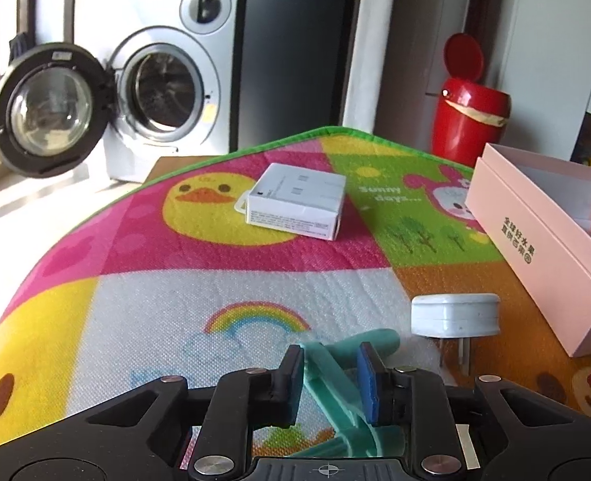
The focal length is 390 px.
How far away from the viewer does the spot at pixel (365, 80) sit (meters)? Roughly 1.110 m
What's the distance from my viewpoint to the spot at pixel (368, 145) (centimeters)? Roughly 44.4 cm
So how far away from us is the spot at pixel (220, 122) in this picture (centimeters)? Roughly 128.4 cm
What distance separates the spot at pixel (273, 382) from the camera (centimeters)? Roughly 10.2 cm
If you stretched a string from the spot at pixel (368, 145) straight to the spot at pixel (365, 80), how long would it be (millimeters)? Roughly 778 mm
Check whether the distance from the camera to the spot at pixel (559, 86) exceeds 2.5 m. No
